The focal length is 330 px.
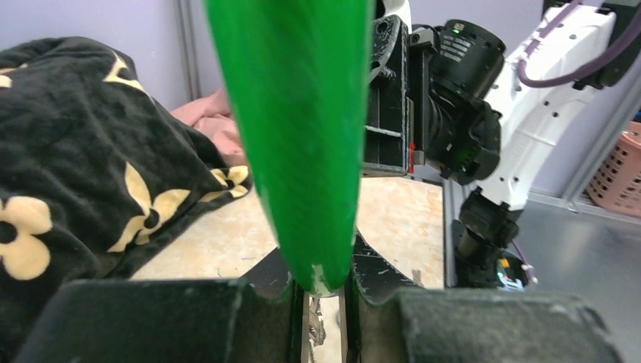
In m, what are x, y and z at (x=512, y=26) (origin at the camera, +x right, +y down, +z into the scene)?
(0.377, -0.314, 0.654)

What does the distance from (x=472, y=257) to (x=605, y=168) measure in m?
0.47

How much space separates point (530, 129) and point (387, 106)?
1.131 ft

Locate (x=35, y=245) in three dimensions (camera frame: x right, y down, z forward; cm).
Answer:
(-32.5, 7.1, 36.1)

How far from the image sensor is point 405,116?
0.20 m

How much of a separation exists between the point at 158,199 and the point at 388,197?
46.7cm

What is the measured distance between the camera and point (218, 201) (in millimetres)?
660

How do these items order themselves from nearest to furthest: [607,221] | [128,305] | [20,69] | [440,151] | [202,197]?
[128,305], [440,151], [20,69], [202,197], [607,221]

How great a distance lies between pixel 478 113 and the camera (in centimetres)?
29.4

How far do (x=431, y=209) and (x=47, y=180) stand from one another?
2.167 ft

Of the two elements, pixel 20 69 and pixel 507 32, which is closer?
pixel 20 69

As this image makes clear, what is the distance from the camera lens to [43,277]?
36.3 cm

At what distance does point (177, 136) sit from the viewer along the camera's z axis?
577 millimetres

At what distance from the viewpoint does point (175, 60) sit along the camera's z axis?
2.794ft

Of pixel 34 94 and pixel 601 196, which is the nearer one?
pixel 34 94

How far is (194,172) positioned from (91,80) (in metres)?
0.21

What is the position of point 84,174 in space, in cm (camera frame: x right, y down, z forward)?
(-31.5, -0.9, 42.1)

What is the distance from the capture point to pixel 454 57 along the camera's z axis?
265mm

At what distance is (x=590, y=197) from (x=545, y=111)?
53.2cm

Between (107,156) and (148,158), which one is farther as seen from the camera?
(148,158)

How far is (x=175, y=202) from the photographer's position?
1.839ft

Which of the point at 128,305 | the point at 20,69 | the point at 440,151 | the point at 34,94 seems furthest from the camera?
the point at 20,69

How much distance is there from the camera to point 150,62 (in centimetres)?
77.4
